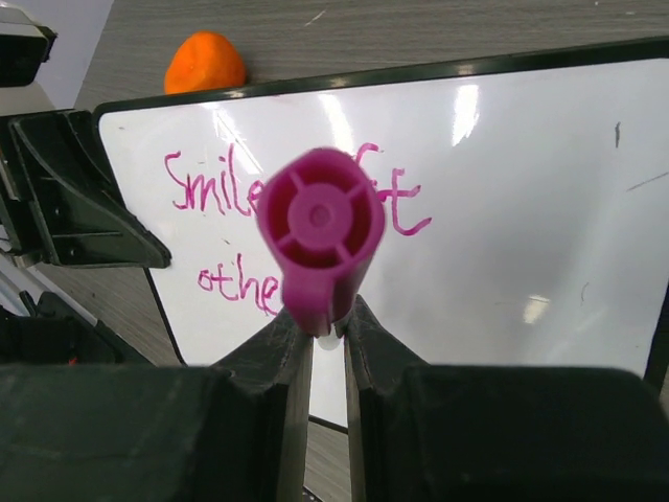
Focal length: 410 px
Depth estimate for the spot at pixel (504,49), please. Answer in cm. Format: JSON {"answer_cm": 28.4}
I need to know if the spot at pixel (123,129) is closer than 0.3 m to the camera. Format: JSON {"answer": true}
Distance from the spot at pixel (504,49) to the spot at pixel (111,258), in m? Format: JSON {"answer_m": 0.307}
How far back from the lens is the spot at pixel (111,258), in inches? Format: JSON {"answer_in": 10.9}
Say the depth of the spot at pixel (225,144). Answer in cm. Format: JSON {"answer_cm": 20.4}
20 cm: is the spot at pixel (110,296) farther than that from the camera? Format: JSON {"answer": true}
